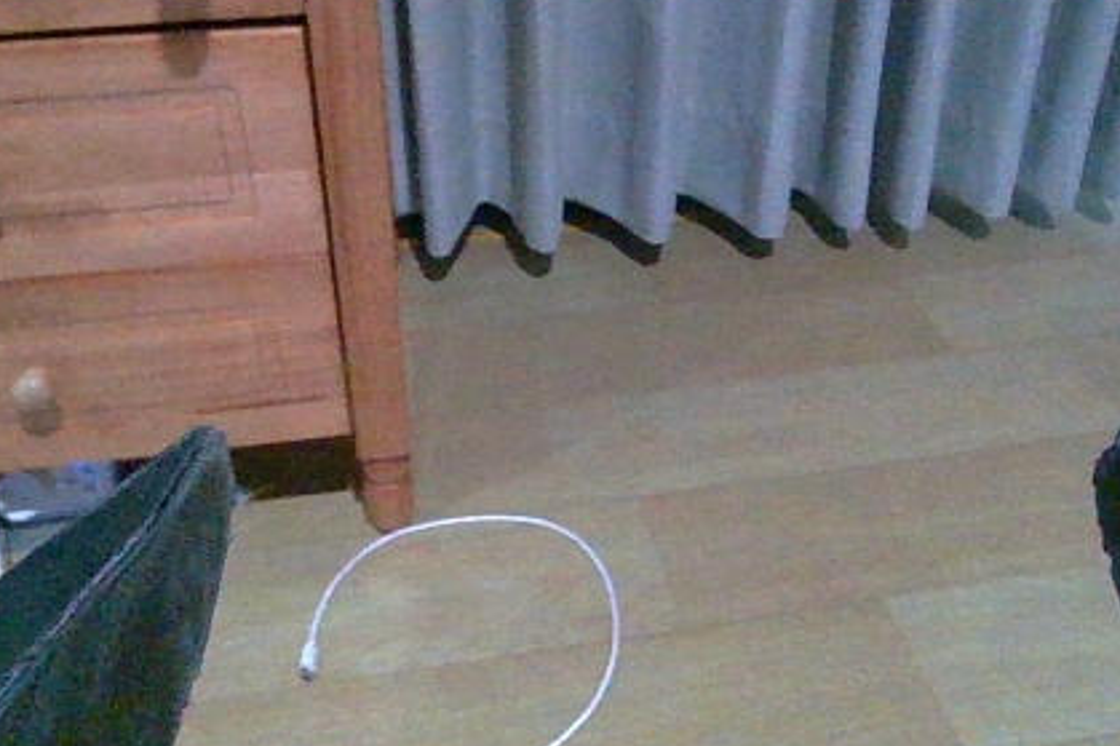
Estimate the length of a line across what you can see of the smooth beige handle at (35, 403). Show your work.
Physical size: about 3.9 cm
Opposite edges: (26, 373), (46, 434)
Apparent size = sqrt((46 - 26)^2 + (434 - 373)^2) = 64 px
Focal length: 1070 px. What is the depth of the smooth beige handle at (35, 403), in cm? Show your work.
Distance from the camera = focal length * physical size / apparent size = 1070 * 3.9 / 64 = 65.2 cm
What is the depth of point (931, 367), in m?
1.056
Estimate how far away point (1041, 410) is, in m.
1.006
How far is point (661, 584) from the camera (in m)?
0.809
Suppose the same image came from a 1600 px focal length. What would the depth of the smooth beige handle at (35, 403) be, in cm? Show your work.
Distance from the camera = focal length * physical size / apparent size = 1600 * 3.9 / 64 = 97.5 cm
